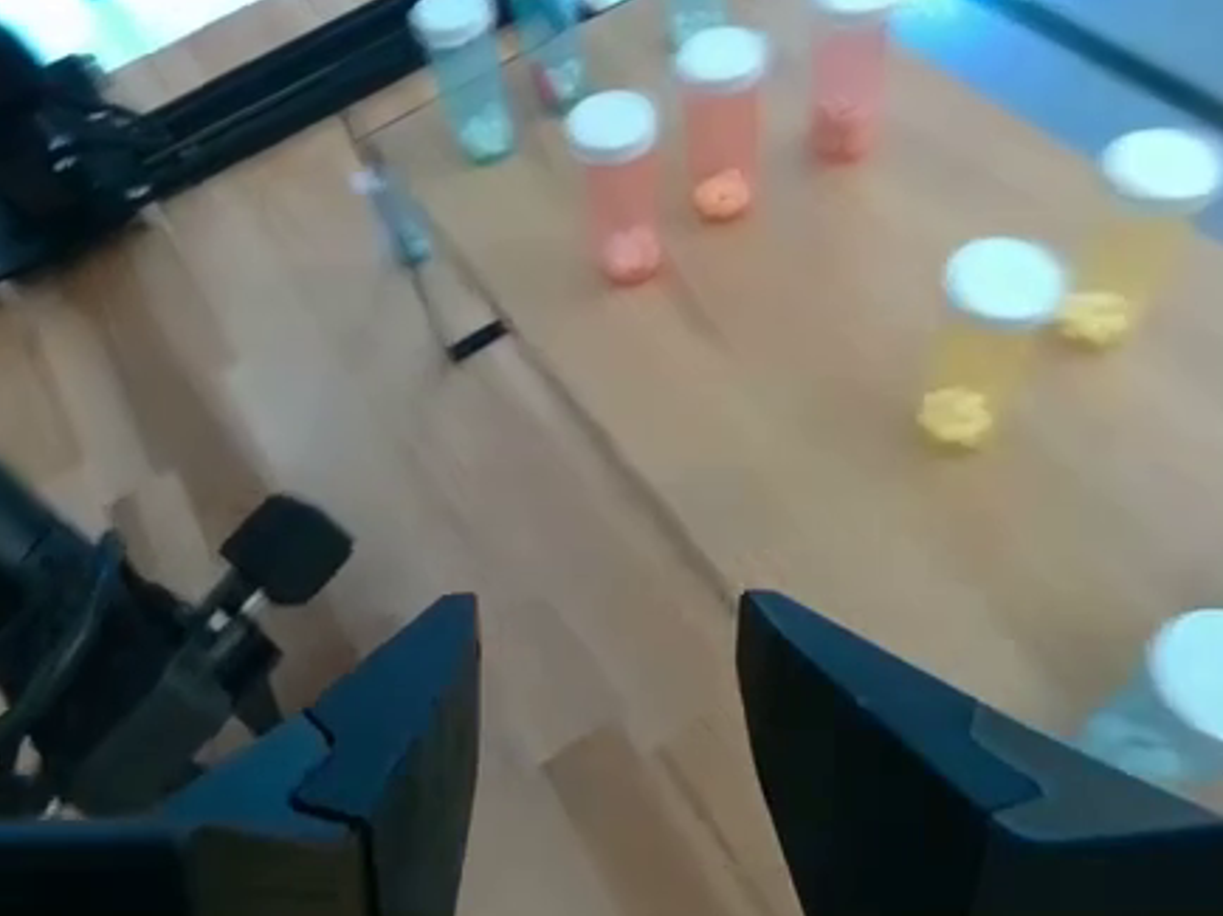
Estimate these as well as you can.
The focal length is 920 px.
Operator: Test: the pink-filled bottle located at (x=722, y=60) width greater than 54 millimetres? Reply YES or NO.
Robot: NO
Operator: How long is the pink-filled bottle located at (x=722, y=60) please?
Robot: approximately 63 millimetres
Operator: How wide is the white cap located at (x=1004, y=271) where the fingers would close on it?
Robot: approximately 26 millimetres
